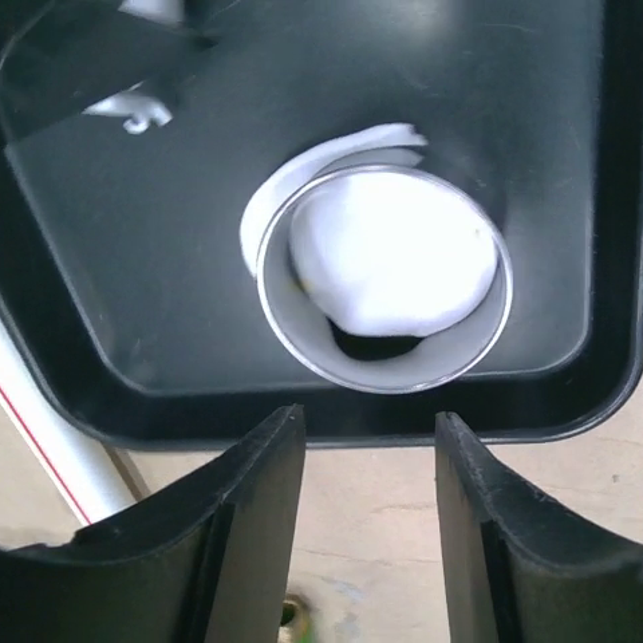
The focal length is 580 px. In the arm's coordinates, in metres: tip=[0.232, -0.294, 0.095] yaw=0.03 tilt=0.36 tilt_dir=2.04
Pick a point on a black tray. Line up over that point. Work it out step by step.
Black tray: at (95, 210)
Where the gripper would land: (409, 287)
Error right in the image ≈ -0.121 m
Error up in the image ≈ 0.024 m
Image right, in the arm's axes = (cos(yaw), sin(yaw)) = (cos(0.03), sin(0.03)) = (1.000, 0.030)
Image up, in the arm's axes = (-sin(yaw), cos(yaw)) = (-0.030, 1.000)
Move = error right · image right + error up · image up = -0.121 · (1.000, 0.030) + 0.024 · (-0.030, 1.000) = (-0.122, 0.020) m
Goal = tip + move = (0.232, -0.294) + (-0.122, 0.020) = (0.110, -0.274) m
Length of the move = √((-0.122)² + 0.020²) = 0.124 m
Lined up before the move (within 0.02 m)? 0.124 ≥ 0.02, so no
